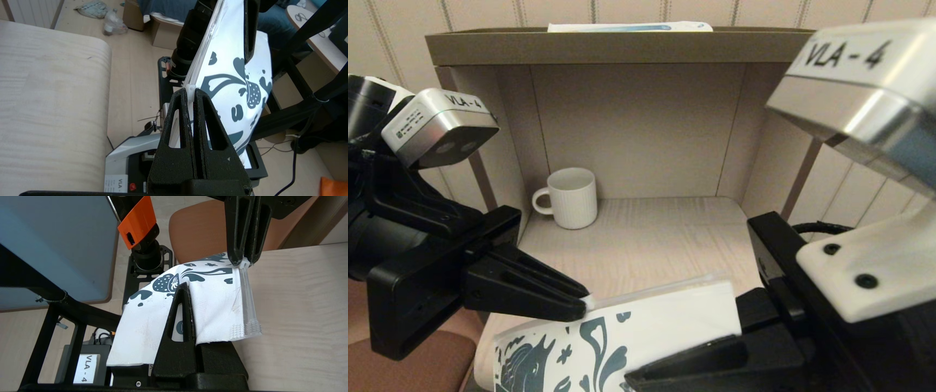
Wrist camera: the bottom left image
What distance is the surface at (x=21, y=291) from the camera at in cm?

Approx. 108.8 cm

Estimate, in the real 3D scene, the distance from the surface at (x=286, y=306) to the surface at (x=195, y=240). Answer in cm.

Approx. 61.1 cm

Please tell me the depth of the surface at (x=318, y=295) as seen from the camera. Answer in cm.

Approx. 32.4 cm

